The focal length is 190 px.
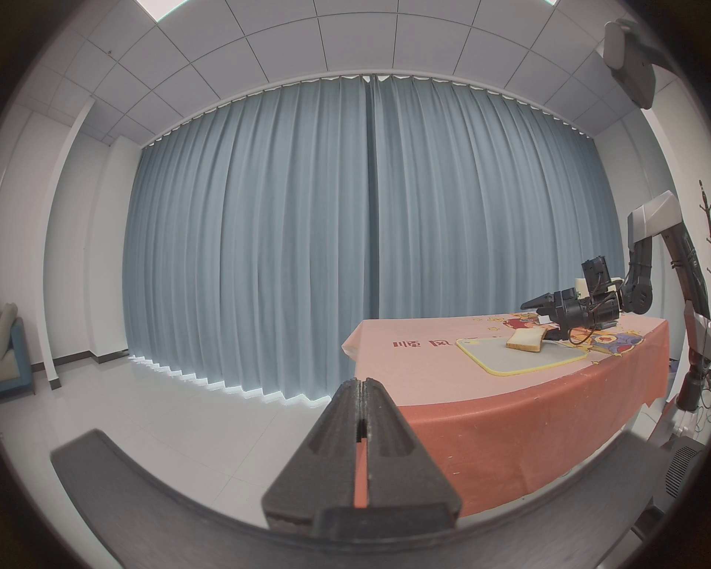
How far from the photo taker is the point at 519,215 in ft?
3.881

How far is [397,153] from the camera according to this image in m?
1.227

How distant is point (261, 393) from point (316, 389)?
0.464 m

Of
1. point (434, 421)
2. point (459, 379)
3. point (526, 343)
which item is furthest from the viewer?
point (526, 343)

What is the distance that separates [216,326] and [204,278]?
1.324 ft

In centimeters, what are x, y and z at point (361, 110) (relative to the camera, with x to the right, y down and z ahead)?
(5.6, -138.4, 121.3)

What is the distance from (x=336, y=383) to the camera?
4.101 ft

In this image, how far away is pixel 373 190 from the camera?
1.228 metres

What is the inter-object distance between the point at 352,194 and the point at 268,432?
1.618 m

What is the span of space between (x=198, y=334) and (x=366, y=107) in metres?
2.367

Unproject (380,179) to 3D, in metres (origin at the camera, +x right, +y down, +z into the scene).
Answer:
(0.173, -0.703, 1.193)

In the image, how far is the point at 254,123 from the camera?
127.5cm

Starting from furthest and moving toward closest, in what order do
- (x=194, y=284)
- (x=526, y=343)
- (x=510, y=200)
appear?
(x=194, y=284) → (x=510, y=200) → (x=526, y=343)

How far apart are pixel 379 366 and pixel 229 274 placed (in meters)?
1.419

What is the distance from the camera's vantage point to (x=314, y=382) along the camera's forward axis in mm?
1293

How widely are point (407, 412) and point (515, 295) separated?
1526mm

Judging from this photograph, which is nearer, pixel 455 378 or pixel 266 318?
pixel 455 378

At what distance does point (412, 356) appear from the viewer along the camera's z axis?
0.364 m

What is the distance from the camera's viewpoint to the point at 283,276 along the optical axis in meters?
1.278

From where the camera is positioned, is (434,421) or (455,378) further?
(455,378)

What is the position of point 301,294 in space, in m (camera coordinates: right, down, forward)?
(-0.354, 0.073, 1.281)

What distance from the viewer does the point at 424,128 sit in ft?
3.932

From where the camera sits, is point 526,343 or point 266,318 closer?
point 526,343
